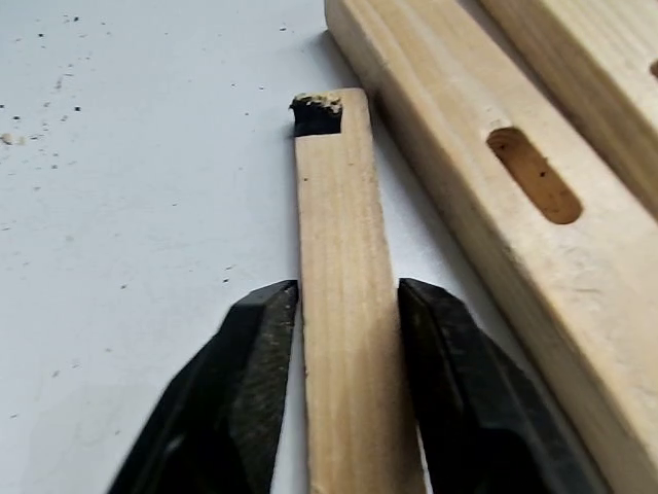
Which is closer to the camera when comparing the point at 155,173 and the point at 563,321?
the point at 563,321

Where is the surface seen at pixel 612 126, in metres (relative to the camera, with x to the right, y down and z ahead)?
(0.089, -0.046, 0.100)

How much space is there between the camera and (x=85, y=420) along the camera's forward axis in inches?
3.49

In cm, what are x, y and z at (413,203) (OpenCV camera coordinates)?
(2.7, -2.2, 11.0)

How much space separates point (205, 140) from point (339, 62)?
6.7 cm

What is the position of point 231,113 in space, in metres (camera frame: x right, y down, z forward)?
(-0.043, -0.062, 0.126)

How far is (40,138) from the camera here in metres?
0.128

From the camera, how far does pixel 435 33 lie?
0.375 ft

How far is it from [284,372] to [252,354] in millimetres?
21

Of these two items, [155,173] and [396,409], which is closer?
[396,409]

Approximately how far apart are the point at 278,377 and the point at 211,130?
100 mm

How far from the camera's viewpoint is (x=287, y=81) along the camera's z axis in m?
0.132

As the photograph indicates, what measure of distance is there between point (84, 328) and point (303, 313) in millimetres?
71

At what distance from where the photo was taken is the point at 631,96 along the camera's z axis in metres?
0.095

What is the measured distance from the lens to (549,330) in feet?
0.255

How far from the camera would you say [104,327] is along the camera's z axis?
0.098 m

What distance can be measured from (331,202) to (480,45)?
0.078 m

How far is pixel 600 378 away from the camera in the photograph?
69 mm

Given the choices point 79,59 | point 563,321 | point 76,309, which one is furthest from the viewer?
point 79,59

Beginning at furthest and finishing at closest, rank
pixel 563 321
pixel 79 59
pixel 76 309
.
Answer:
pixel 79 59 > pixel 76 309 > pixel 563 321

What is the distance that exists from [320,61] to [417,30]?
42mm

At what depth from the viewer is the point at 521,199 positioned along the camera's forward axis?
0.288 feet
